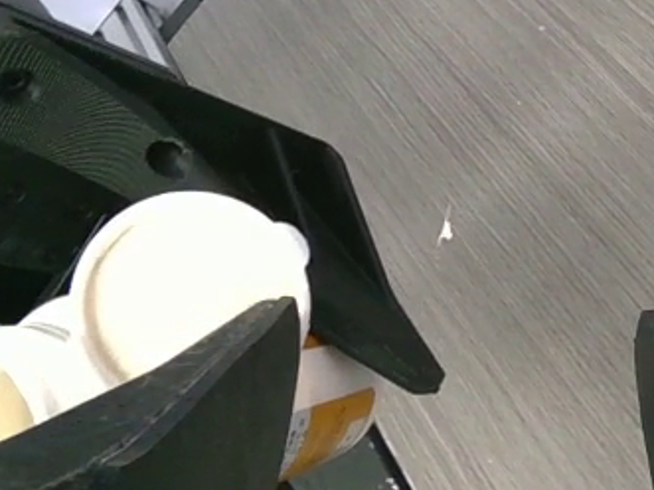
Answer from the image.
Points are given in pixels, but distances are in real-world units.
Question: The spot at column 153, row 4 to the spot at column 299, row 326, how far? Tell me briefly.
Answer: Approximately 0.670 m.

Question: The spot at column 441, row 326 to the spot at column 380, row 342, how far? Tell me briefly.
Answer: Approximately 0.274 m.

Question: The spot at column 575, row 315 to the spot at column 556, row 273, how far? Tell me briefly.
Answer: Approximately 0.025 m.

Question: Looking at this photo, what's the depth of the spot at column 556, row 273? Tell me briefly.
Answer: It's roughly 0.430 m from the lens.

Question: How far off is the spot at column 380, row 342 from whoever took this picture? Tell me briefly.
Answer: Close to 0.201 m.

